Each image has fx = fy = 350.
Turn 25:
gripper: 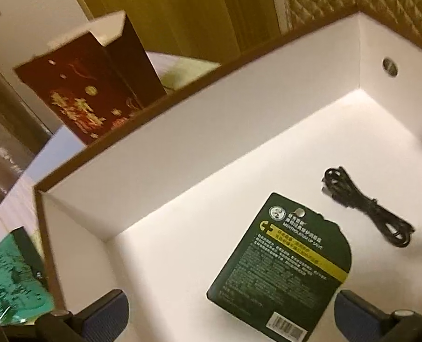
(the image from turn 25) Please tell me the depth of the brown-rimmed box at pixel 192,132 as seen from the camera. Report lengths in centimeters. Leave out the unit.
31.1

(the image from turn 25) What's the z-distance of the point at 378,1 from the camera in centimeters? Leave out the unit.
61.5

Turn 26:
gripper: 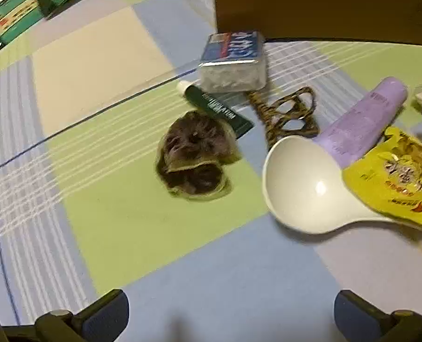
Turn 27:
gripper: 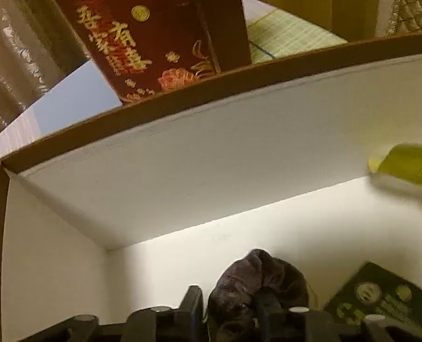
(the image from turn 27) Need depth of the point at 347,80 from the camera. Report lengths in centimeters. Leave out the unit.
14.3

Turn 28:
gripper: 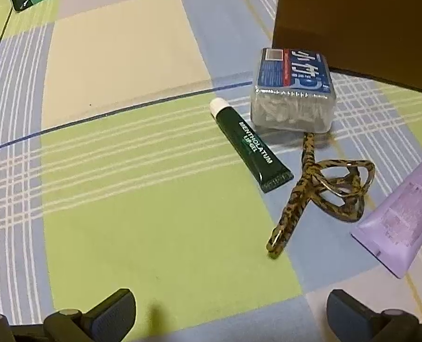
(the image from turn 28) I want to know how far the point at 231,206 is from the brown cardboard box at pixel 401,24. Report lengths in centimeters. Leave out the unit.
19.9

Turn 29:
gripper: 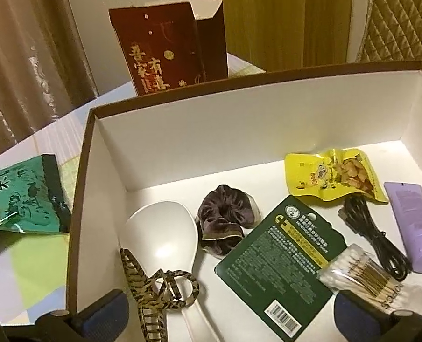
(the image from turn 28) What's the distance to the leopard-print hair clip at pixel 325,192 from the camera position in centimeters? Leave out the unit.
22.5

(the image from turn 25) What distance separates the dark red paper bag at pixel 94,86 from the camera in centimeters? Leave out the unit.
33.9

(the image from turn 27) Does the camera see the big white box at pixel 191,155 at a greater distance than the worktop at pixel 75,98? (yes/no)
no

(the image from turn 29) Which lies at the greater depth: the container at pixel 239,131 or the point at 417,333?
container at pixel 239,131

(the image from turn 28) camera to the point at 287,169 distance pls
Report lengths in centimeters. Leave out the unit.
22.9

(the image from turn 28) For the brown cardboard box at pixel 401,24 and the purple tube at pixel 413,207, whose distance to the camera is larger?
brown cardboard box

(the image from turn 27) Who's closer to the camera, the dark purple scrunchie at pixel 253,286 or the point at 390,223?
dark purple scrunchie at pixel 253,286

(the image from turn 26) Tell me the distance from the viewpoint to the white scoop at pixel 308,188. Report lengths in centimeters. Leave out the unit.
23.9

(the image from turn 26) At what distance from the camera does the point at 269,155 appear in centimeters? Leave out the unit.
23.0

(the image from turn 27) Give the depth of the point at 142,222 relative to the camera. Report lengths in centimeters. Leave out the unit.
21.3

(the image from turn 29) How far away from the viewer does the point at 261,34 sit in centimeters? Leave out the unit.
68.5

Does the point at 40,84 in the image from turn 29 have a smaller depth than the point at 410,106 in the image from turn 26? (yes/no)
no

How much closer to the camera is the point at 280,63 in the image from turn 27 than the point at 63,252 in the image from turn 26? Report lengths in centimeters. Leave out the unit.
11.6

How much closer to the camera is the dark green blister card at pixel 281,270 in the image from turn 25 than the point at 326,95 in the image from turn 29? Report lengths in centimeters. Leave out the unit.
6.8

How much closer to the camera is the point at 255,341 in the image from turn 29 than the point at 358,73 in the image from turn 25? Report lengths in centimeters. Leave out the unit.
9.9

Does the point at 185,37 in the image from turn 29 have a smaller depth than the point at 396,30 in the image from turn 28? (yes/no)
no

